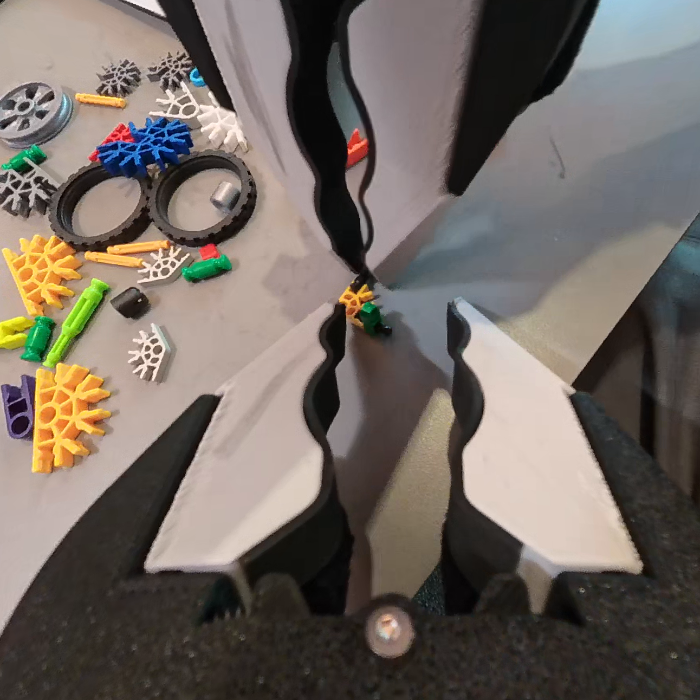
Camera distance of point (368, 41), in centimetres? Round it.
Approx. 8 cm.
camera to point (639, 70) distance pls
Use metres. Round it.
Approx. 0.17 m.
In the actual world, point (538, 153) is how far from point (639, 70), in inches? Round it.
Approx. 2 in.
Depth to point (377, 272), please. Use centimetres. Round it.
Approx. 14 cm.
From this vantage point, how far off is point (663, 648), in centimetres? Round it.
Approx. 5 cm.
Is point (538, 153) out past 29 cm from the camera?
No.
